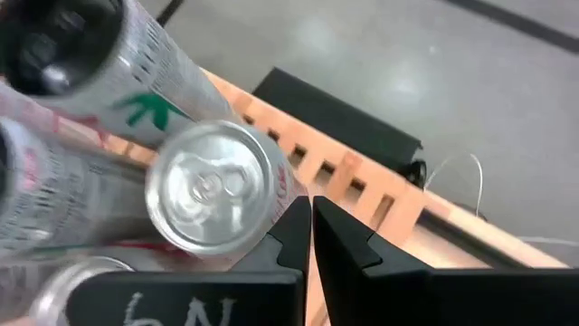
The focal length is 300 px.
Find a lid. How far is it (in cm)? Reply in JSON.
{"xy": [210, 181], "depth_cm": 11.5}
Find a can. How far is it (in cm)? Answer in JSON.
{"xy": [73, 203], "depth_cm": 11.9}
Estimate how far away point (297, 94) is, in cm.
80.6
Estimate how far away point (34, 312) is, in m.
0.119
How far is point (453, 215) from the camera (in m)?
0.361
